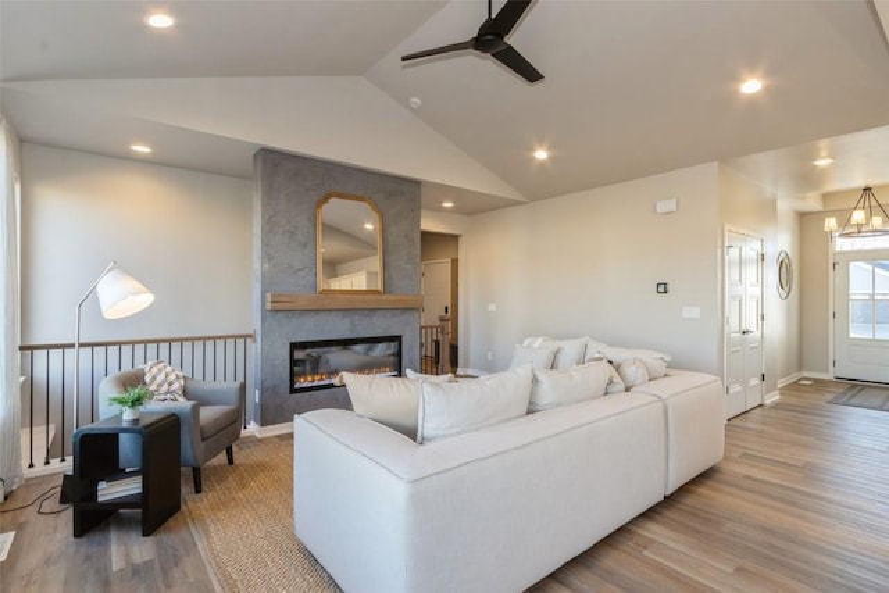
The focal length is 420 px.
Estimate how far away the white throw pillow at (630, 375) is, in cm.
296.0
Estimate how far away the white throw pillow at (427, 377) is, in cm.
235.2
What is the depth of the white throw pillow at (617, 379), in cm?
277.3
